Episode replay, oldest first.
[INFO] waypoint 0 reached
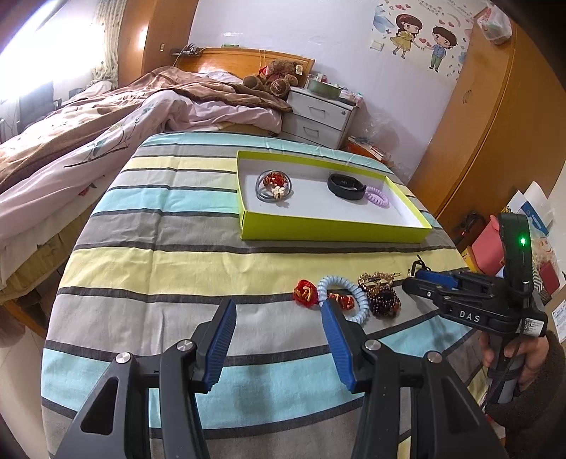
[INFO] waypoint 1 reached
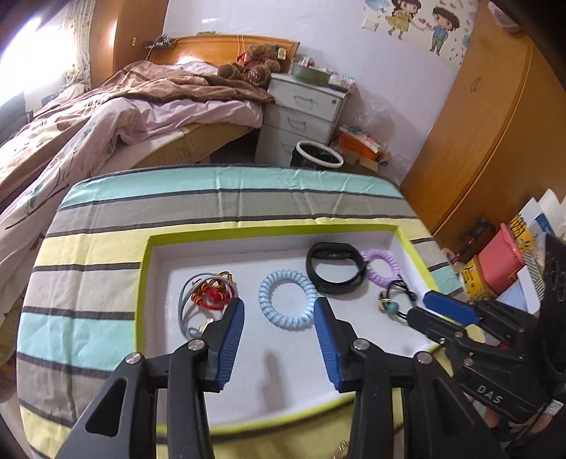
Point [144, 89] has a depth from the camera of five hundred fifty-three millimetres.
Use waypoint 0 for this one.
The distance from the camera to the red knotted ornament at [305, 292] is one hundred seventy-five millimetres.
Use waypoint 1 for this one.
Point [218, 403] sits one hundred nineteen millimetres from the camera.
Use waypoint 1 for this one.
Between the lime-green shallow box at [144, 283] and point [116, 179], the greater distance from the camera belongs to point [116, 179].
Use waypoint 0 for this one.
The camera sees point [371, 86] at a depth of one thousand one hundred eighty-nine millimetres.
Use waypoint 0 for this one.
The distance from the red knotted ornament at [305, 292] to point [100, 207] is two hundred forty-eight millimetres.
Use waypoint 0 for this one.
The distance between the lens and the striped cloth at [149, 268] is one hundred sixty millimetres.
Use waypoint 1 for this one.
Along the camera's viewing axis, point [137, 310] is one hundred nineteen millimetres out.
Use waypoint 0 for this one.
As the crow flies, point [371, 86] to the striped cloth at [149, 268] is one thousand seven hundred seventy-six millimetres.
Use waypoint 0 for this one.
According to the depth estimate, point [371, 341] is seventy-seven millimetres from the camera.
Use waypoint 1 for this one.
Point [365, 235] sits two hundred forty-two millimetres from the camera.
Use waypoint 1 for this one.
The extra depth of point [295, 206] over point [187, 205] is forty millimetres.
